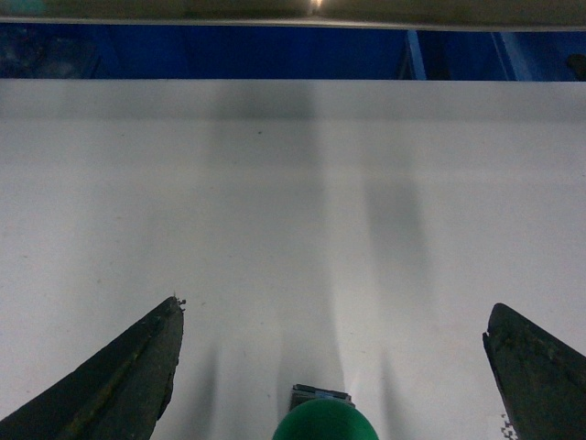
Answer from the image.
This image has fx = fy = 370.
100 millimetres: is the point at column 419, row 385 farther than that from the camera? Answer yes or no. yes
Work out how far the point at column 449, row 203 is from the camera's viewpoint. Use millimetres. Looks like 242 millimetres.
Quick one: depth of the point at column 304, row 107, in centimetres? Around 27.0 centimetres.
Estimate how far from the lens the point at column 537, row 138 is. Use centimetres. About 27.0 centimetres from the camera.
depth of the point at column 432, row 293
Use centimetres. Roughly 21.5 centimetres from the viewpoint.
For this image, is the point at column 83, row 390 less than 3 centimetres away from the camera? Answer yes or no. no
